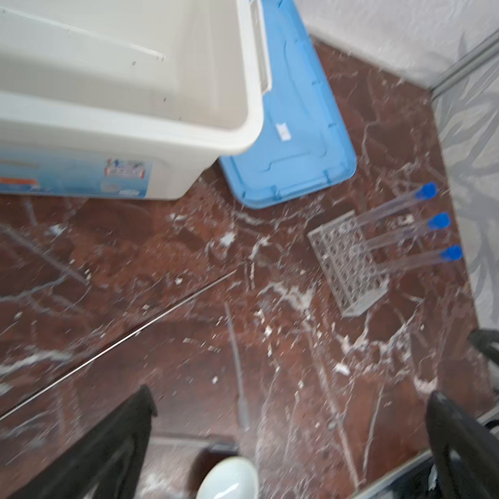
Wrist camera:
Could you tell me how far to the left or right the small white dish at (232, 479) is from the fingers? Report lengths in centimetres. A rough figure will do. left 6 cm
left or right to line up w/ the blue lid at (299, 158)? right
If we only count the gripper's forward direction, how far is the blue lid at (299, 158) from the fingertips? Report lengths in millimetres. 395 mm
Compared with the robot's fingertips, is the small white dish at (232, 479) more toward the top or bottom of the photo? bottom
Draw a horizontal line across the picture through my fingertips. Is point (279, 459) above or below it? below
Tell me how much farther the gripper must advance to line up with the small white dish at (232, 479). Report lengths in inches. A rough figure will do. 4 in
